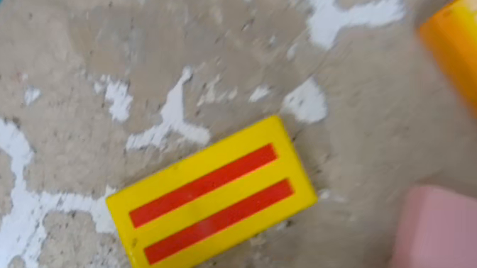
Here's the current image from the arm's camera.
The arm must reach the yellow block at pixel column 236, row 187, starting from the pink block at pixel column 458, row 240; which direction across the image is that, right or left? left
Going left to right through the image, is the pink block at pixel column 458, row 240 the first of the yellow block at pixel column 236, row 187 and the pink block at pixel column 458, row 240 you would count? no
